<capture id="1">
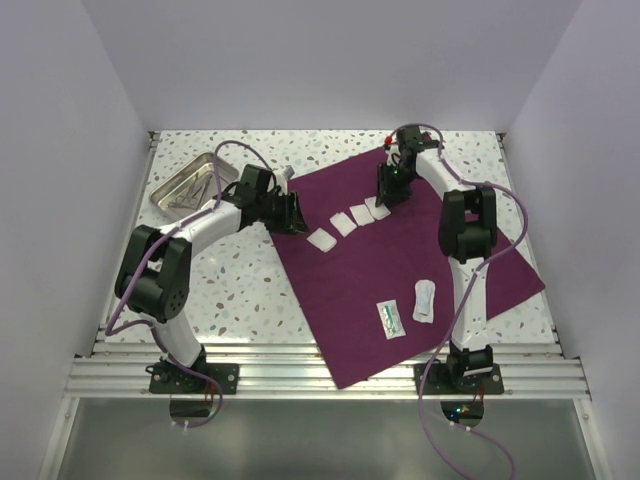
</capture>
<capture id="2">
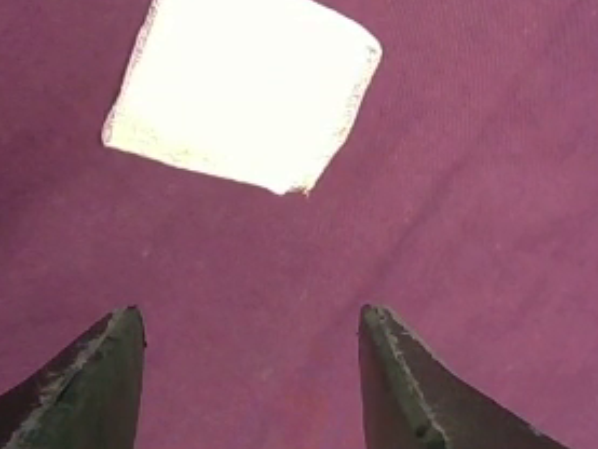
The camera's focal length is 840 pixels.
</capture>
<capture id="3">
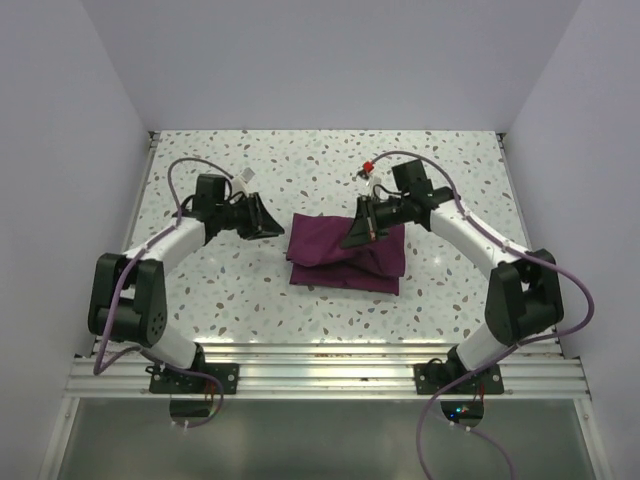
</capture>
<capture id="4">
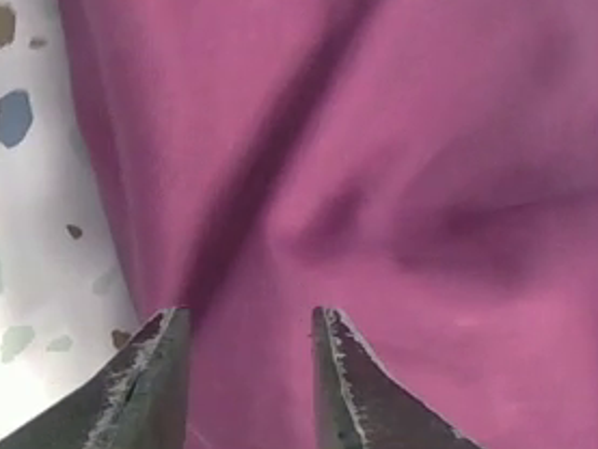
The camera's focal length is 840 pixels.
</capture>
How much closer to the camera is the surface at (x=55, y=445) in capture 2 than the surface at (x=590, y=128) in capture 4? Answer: 266 mm
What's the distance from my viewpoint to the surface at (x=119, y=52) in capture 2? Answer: 195 mm
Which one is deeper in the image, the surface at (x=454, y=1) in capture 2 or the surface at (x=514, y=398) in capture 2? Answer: the surface at (x=514, y=398) in capture 2
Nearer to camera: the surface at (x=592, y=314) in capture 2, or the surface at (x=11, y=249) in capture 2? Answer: the surface at (x=11, y=249) in capture 2
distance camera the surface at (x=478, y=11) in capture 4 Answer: 275 mm
